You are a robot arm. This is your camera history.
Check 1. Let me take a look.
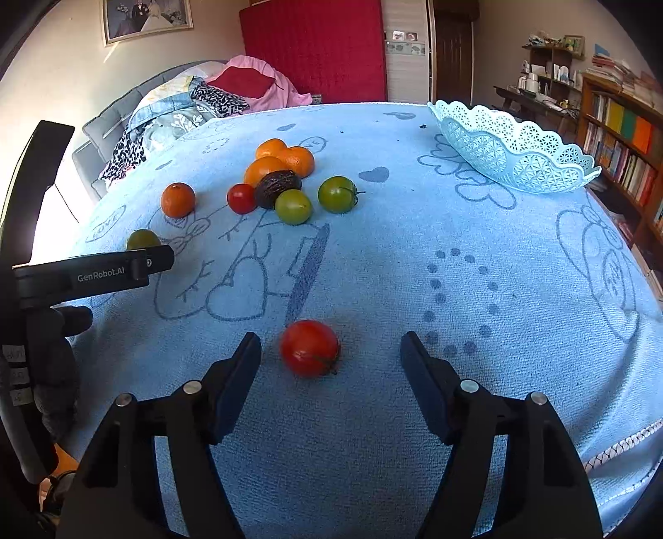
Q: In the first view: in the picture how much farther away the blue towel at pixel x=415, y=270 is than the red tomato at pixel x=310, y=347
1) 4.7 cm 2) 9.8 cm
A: 1)
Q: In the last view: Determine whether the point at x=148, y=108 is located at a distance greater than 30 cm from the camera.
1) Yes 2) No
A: 1)
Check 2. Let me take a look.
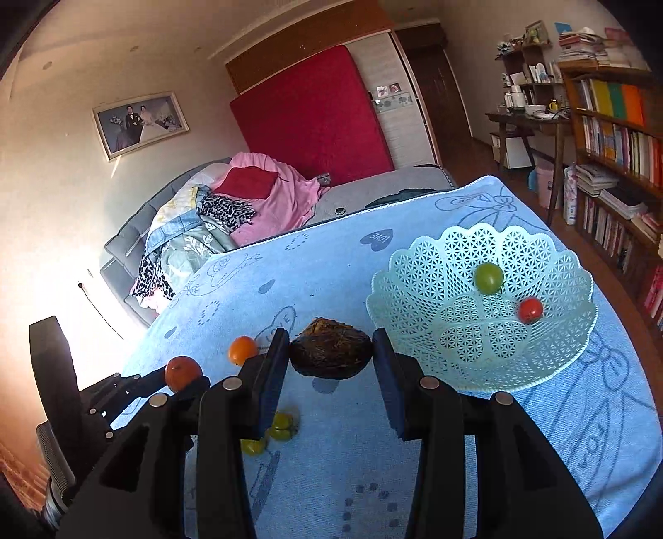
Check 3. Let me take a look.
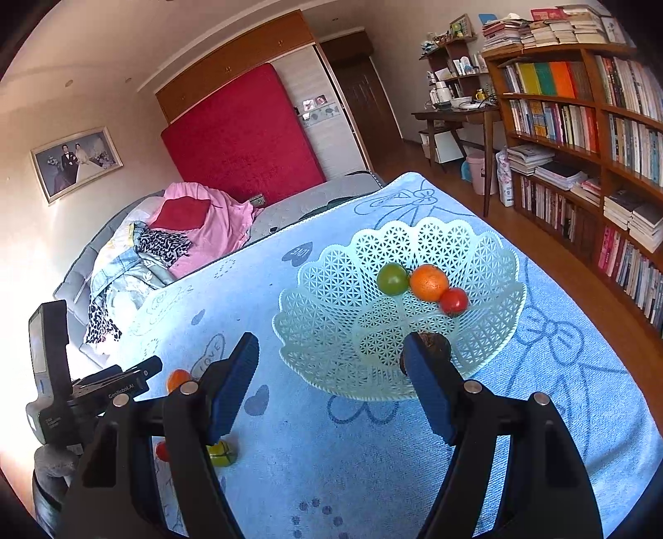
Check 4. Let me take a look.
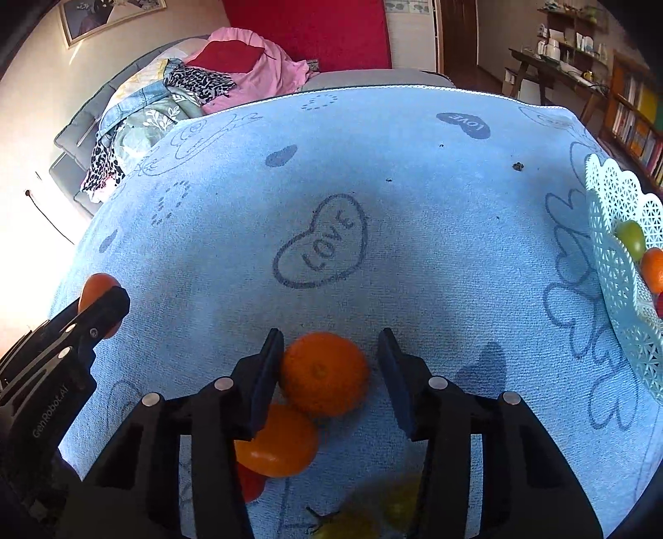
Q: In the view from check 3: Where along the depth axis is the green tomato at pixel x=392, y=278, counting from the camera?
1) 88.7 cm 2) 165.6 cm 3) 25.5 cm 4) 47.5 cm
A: 3)
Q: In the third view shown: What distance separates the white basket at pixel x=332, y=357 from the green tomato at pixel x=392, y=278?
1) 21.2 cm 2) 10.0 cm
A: 2)
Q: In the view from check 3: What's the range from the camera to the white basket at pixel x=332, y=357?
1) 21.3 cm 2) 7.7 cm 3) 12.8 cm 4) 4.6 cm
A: 1)
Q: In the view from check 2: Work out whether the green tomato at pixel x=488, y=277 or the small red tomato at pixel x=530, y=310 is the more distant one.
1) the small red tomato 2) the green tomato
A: 2)
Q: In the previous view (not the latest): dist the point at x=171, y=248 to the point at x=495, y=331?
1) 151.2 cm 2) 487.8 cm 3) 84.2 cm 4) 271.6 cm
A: 1)
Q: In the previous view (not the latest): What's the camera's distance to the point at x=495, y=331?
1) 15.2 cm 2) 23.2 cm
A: 1)
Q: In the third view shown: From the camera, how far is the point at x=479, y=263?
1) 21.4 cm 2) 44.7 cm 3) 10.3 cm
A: 1)
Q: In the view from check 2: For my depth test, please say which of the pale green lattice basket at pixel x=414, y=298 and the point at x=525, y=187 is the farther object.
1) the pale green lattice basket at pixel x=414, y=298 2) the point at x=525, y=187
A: 2)
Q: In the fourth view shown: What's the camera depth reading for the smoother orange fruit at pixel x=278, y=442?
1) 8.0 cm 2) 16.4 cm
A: 1)
